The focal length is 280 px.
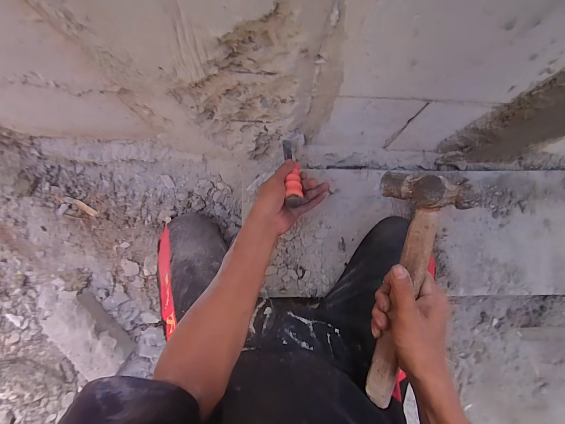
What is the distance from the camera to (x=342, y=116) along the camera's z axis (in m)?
0.529

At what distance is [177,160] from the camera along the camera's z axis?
67.3 centimetres

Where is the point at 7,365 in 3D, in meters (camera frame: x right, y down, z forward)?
(-0.678, 0.380, 0.686)

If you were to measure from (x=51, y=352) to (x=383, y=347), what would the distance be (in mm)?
817

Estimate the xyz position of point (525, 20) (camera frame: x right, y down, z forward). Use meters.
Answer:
(0.278, -0.219, 0.318)

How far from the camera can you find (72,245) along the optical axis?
690mm

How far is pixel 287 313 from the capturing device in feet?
1.664

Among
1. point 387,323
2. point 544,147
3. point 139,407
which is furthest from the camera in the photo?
point 544,147

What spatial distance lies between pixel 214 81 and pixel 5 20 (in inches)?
9.35

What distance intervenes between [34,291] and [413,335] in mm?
863

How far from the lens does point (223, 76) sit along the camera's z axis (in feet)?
1.312

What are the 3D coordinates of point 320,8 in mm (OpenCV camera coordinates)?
(40, -215, 294)

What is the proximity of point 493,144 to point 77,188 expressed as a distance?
0.975 m

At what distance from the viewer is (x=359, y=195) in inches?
25.97

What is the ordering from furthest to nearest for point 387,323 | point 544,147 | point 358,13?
1. point 544,147
2. point 387,323
3. point 358,13

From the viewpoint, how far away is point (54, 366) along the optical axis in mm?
694

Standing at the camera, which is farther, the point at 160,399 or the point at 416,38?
the point at 416,38

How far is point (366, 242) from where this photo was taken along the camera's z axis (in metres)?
0.566

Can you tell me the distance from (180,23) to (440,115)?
0.464m

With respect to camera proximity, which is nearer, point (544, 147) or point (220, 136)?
point (220, 136)

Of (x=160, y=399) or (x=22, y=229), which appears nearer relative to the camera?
(x=160, y=399)

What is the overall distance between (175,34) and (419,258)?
0.384m

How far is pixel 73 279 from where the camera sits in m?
0.696
